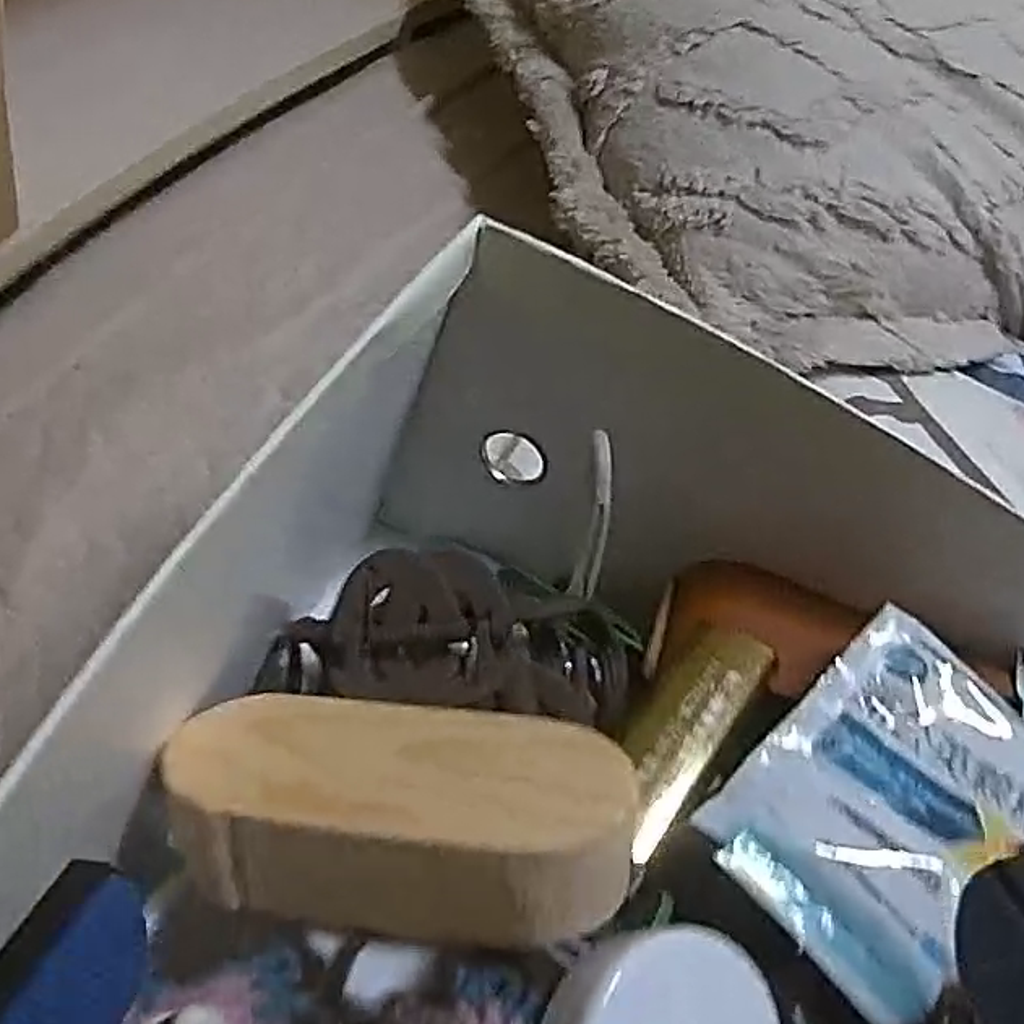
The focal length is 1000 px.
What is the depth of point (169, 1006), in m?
0.15
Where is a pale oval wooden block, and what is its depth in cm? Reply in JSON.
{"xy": [456, 826], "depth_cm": 16.7}
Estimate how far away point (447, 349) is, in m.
0.26
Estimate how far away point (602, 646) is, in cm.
24.9
